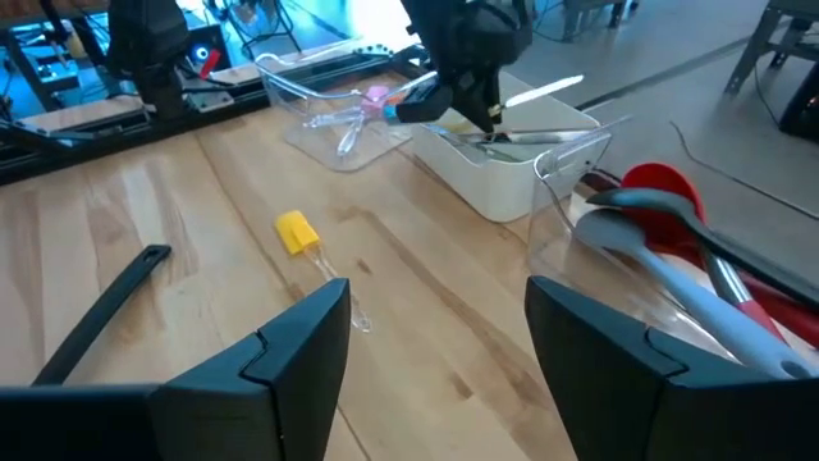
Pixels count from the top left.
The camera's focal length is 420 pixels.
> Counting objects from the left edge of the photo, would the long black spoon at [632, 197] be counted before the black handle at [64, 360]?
no
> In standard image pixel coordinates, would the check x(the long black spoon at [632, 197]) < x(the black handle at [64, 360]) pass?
no
